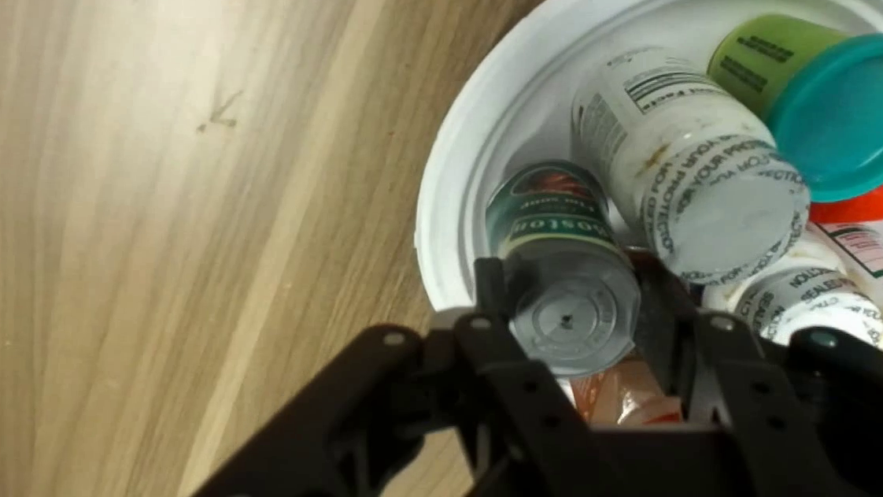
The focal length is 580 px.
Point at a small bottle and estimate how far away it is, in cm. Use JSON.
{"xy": [574, 316], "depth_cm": 15.9}
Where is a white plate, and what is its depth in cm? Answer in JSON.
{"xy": [448, 206], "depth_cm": 21.7}
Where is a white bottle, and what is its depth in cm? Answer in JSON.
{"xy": [696, 167], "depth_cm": 14.8}
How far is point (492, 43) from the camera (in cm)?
20.4
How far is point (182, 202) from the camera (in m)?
0.230
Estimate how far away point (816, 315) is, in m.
0.166
